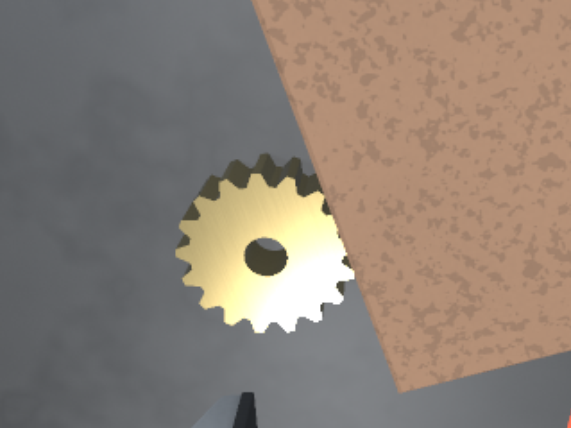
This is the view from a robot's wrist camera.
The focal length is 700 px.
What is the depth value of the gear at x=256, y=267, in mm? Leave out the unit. 203
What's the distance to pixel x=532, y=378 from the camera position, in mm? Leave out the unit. 223
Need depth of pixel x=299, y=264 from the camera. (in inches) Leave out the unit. 7.8
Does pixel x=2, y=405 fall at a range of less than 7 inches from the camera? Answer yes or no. No.
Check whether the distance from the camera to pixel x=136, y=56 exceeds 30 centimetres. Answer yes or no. No.
